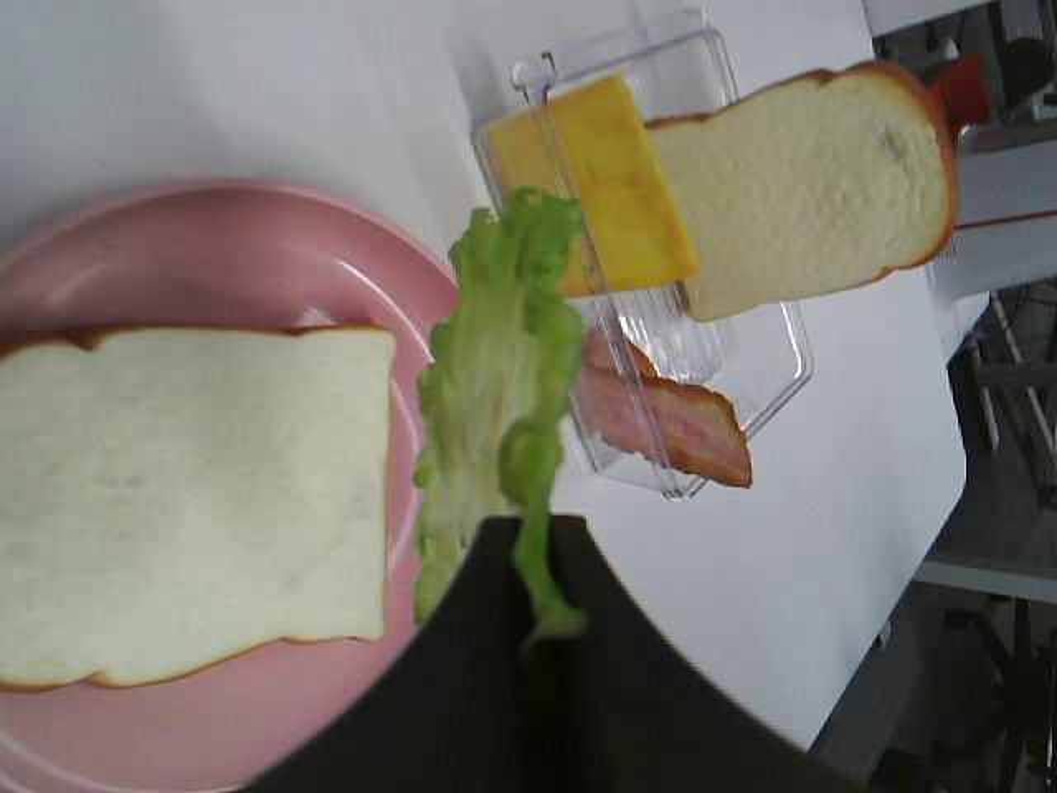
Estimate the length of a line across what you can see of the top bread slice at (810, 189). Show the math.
Physical size ≈ 9.7 cm
Endpoints: (786, 82), (834, 289)
Size in pixels = sqrt((834 - 786)^2 + (289 - 82)^2) = 212 px
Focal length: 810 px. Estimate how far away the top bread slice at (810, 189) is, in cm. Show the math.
Depth = focal length * physical size / size in pixels = 810 * 9.7 / 212 = 37.1 cm
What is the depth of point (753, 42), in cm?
49.7
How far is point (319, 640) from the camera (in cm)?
26.4
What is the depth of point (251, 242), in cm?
26.4
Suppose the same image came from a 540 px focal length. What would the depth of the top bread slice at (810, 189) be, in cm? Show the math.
Depth = focal length * physical size / size in pixels = 540 * 9.7 / 212 = 24.7 cm
